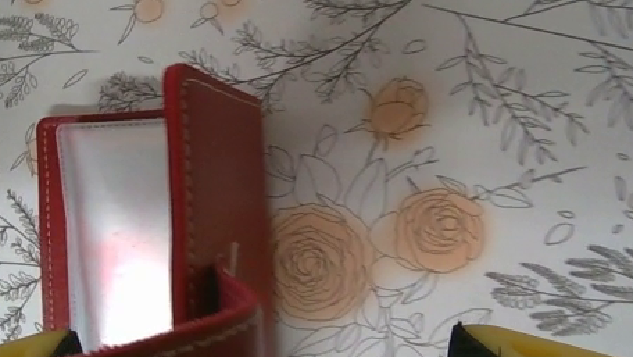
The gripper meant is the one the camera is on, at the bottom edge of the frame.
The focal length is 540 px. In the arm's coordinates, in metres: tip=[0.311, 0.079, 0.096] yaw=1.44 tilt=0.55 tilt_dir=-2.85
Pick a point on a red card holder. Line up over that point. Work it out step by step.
Red card holder: pixel (156, 261)
Spot straight below the gripper: (267, 353)
Gap right in the picture ~ -0.049 m
Gap up in the picture ~ 0.007 m
Picture right, in the arm's axes = (cos(yaw), sin(yaw)) = (cos(1.44), sin(1.44)) = (0.130, 0.991)
Picture up, in the arm's axes = (-sin(yaw), cos(yaw)) = (-0.991, 0.130)
Move = gap right * picture right + gap up * picture up = -0.049 * (0.130, 0.991) + 0.007 * (-0.991, 0.130) = (-0.013, -0.048) m
New position = tip + move = (0.311, 0.079) + (-0.013, -0.048) = (0.298, 0.031) m
Length of the move = sqrt((-0.013)**2 + (-0.048)**2) = 0.050 m
Lined up already (within 0.02 m)? 0.050 >= 0.02, so no
